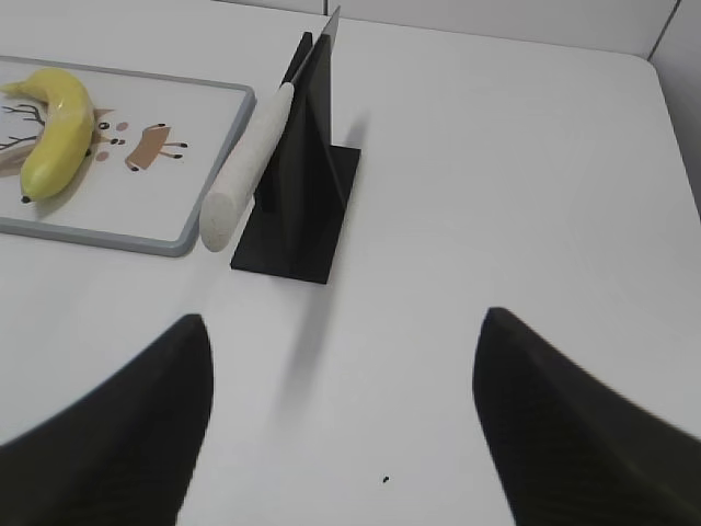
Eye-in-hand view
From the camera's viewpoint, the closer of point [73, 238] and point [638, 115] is point [73, 238].
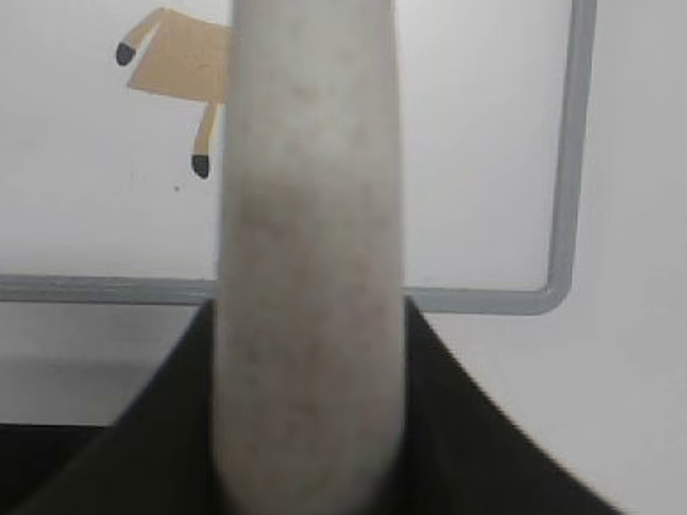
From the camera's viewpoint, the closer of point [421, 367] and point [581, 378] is point [421, 367].
